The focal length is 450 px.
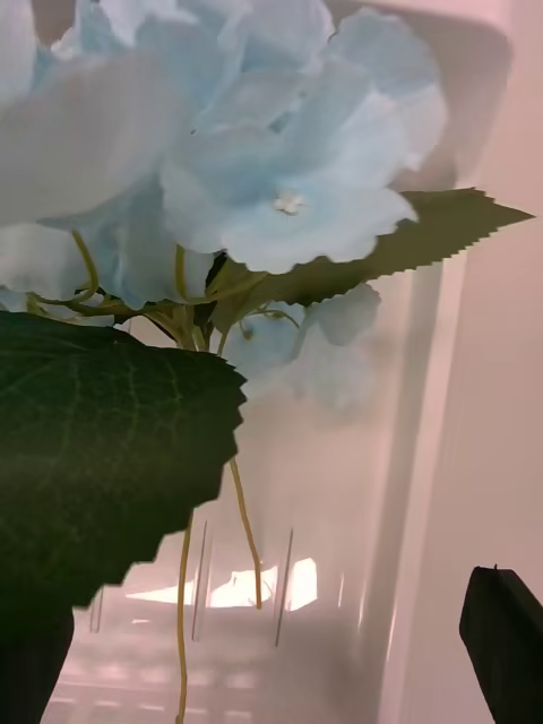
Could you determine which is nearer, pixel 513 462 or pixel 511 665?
pixel 511 665

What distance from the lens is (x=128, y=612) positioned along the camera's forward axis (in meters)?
0.265

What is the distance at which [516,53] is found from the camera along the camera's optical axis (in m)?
0.262

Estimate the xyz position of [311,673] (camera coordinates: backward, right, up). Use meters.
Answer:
(-0.275, 0.027, -0.196)

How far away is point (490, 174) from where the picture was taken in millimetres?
267

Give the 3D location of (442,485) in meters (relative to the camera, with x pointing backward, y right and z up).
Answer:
(-0.276, 0.109, -0.077)

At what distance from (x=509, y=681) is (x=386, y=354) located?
194mm

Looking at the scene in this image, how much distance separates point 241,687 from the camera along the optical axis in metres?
0.267

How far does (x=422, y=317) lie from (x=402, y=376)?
0.038 m

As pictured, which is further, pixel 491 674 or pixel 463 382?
pixel 463 382

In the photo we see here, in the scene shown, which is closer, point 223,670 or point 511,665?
point 511,665

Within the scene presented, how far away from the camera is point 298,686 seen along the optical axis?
275mm

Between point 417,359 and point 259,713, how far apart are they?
232mm

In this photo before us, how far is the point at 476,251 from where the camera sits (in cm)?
26.9

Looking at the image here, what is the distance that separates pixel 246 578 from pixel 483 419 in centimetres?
17.7

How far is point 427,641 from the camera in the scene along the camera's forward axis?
28.2 cm

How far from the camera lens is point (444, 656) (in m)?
0.283

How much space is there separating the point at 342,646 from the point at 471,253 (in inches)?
10.14

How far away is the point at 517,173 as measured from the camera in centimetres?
26.8

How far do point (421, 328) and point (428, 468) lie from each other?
0.078 m

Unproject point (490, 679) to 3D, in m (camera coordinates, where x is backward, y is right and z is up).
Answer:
(-0.091, 0.046, -0.066)
